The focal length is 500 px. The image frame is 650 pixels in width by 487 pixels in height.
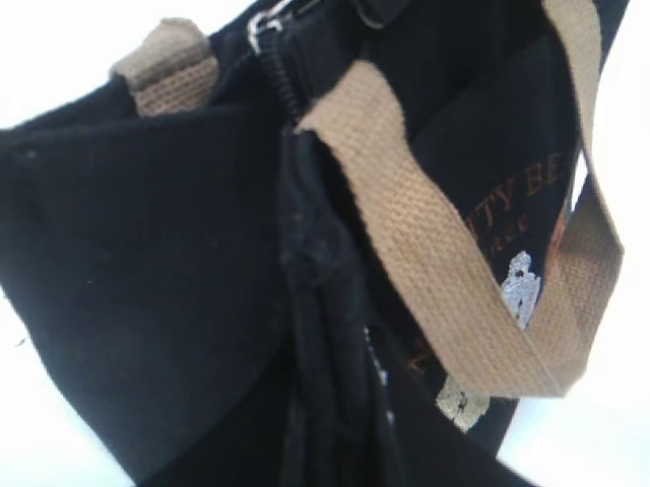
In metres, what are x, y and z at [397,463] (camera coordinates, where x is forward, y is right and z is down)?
(0.066, 0.009, 0.031)

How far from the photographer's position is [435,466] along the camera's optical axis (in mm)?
66

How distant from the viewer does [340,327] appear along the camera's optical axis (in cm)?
8.7

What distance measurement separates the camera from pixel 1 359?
294 millimetres

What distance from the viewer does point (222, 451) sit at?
68 millimetres

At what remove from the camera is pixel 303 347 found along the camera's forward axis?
8.7 centimetres

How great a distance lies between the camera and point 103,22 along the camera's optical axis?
0.421m

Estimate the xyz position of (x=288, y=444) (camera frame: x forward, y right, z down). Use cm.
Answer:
(7.0, -0.5, 3.0)

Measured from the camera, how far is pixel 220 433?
7.3cm

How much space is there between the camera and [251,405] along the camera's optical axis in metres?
0.082

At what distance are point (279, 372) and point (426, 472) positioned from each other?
37 millimetres

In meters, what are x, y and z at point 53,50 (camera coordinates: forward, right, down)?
(0.406, -0.222, -0.145)

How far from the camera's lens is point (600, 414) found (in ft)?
0.740

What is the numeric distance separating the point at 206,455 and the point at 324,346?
2.7cm

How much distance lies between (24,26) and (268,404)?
47.0 centimetres
